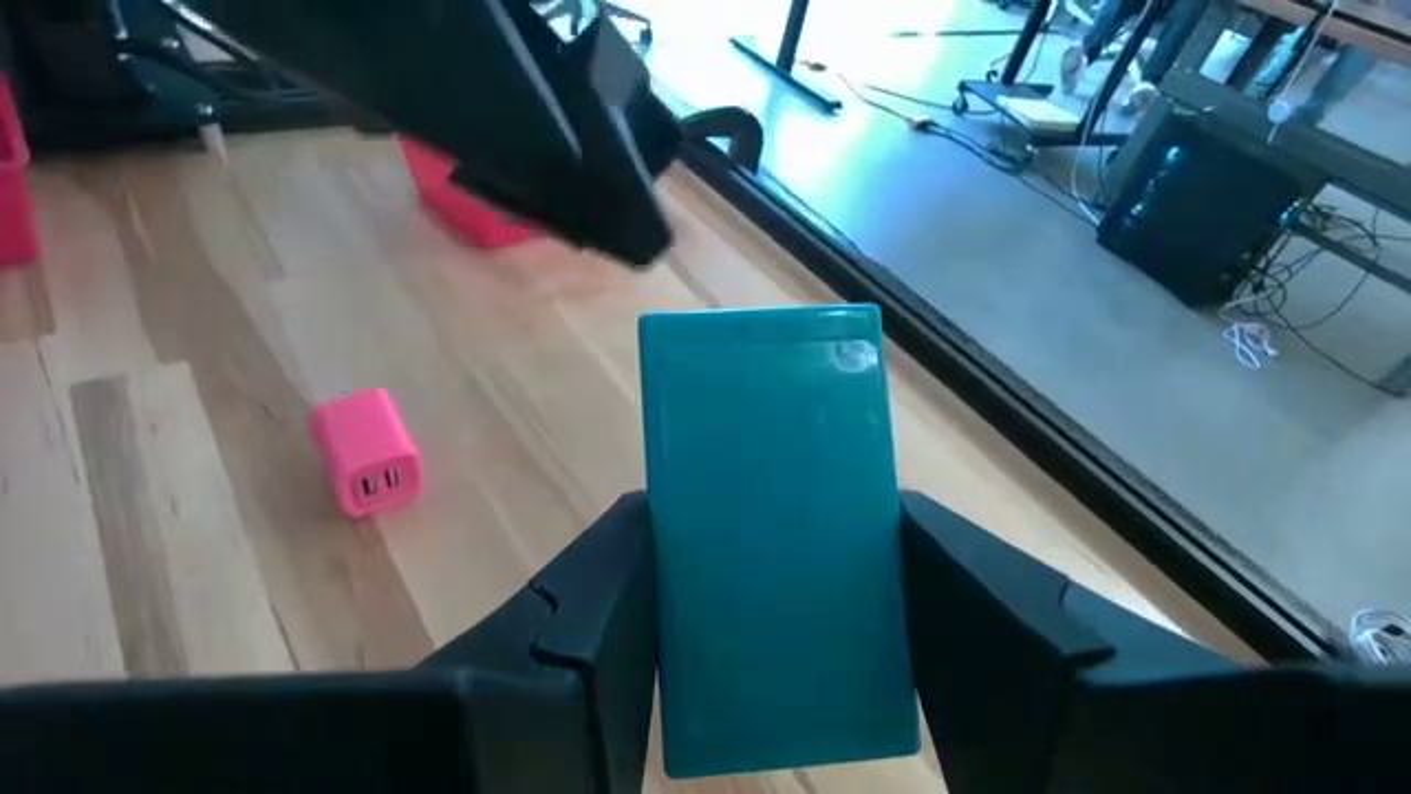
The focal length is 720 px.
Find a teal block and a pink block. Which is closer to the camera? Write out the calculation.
Teal block: pixel (766, 417), depth ~ 9.6 cm
Pink block: pixel (360, 433), depth ~ 28.8 cm
Comparison: 9.6 < 28.8
Closer: teal block
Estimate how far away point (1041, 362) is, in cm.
203.4
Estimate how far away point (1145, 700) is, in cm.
5.1
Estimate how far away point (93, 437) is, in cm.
29.9
